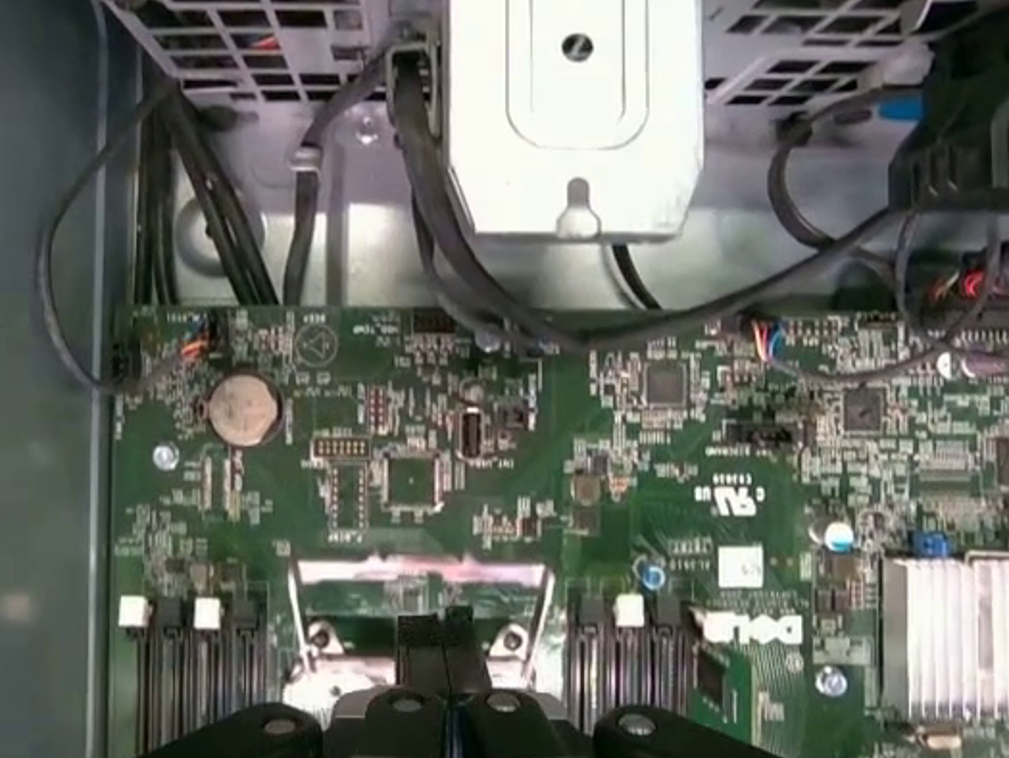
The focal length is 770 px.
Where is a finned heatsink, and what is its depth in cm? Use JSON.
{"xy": [946, 633], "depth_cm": 21.1}
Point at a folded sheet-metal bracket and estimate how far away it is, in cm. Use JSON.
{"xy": [571, 75], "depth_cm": 14.3}
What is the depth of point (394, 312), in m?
0.224
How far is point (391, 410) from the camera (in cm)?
22.4
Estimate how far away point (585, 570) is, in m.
0.221
